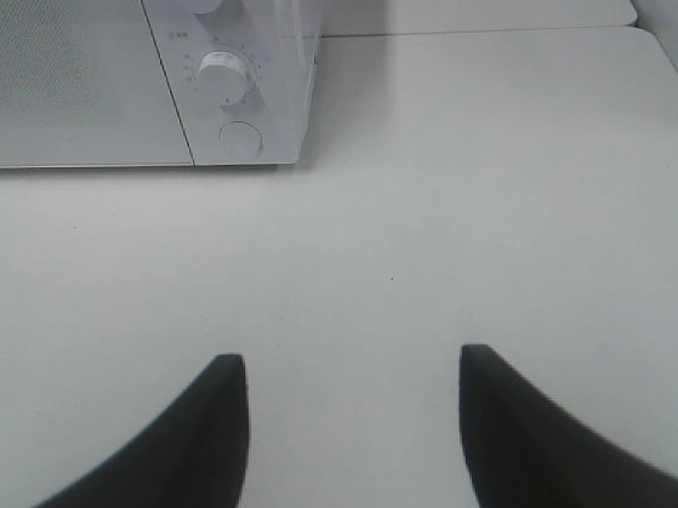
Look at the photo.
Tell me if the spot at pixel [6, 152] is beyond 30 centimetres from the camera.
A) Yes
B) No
A
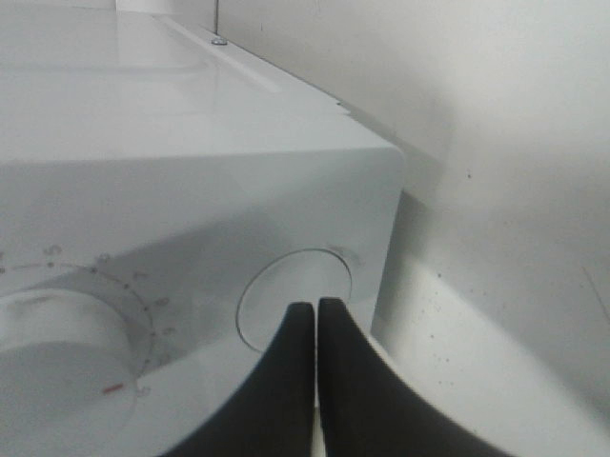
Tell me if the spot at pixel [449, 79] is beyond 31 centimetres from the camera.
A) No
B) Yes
A
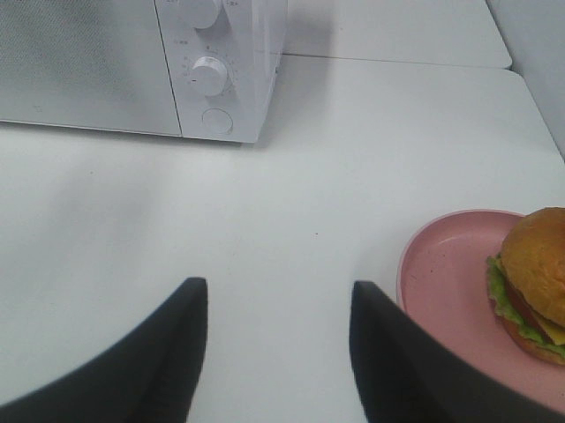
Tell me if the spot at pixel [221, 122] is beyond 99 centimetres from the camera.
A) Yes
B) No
B
